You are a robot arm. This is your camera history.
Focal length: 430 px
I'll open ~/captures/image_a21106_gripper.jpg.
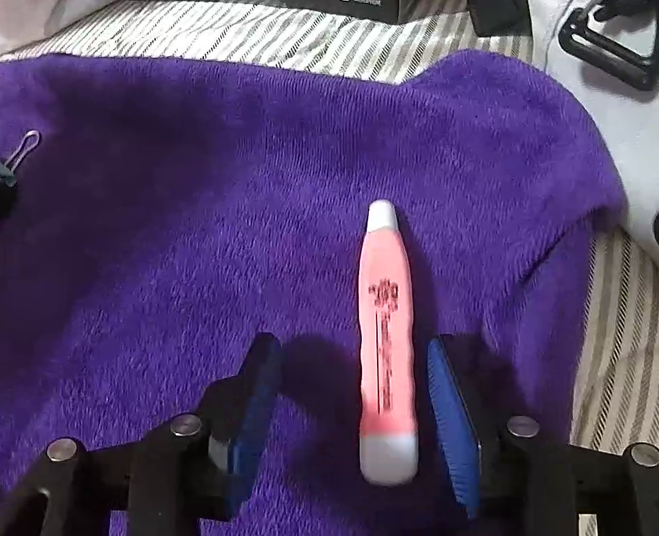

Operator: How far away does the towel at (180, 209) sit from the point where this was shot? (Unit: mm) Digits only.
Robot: 158
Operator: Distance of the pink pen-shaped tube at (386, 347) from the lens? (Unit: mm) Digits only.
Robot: 119
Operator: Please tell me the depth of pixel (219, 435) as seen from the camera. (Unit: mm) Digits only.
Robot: 74
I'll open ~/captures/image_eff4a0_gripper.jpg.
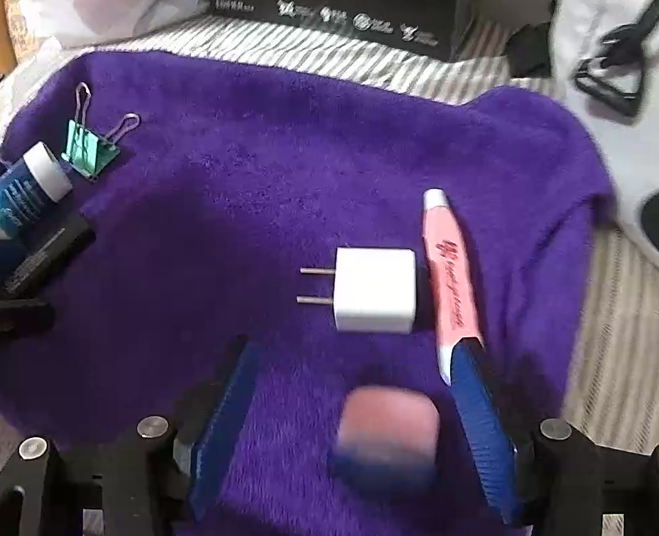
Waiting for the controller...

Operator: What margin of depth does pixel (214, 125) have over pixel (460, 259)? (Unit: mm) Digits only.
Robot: 63
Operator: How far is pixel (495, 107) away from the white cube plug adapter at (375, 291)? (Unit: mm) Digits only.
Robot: 110
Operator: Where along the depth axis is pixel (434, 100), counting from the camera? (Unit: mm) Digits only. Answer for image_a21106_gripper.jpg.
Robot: 127
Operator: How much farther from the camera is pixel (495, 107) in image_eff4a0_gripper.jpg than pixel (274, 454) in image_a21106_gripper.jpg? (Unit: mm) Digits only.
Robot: 62
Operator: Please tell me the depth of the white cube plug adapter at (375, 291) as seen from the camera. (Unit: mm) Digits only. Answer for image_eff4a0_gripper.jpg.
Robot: 149
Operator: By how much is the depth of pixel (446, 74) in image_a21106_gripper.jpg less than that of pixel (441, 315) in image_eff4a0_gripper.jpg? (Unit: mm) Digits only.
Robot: 21
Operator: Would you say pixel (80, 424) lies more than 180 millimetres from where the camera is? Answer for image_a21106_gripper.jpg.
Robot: Nope
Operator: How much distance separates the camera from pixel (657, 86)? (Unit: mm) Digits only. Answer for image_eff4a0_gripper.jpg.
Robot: 117
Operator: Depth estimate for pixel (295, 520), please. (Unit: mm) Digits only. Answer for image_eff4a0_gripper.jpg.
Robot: 134
